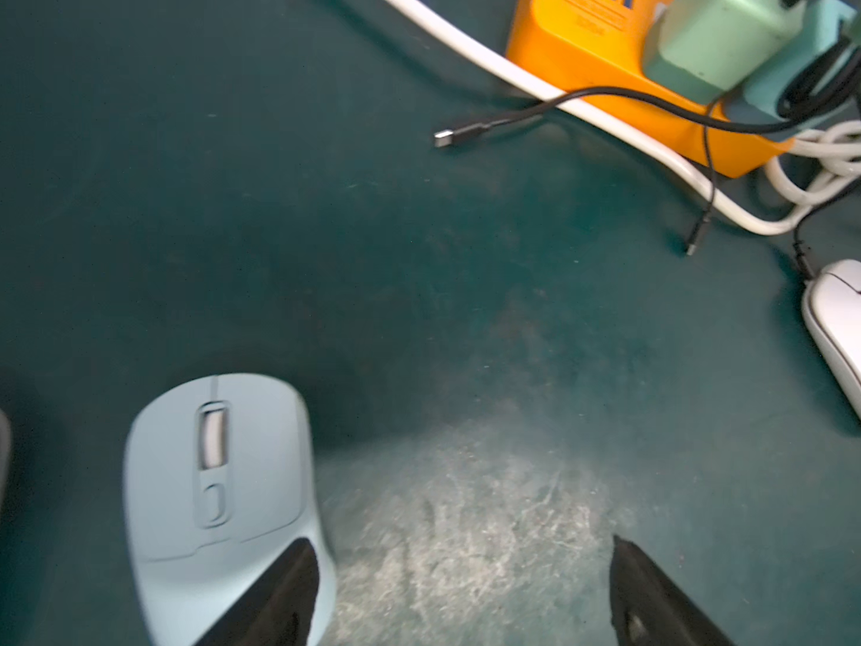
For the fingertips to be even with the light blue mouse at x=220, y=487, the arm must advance 33 mm.
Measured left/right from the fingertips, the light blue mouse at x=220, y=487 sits 79 mm left.
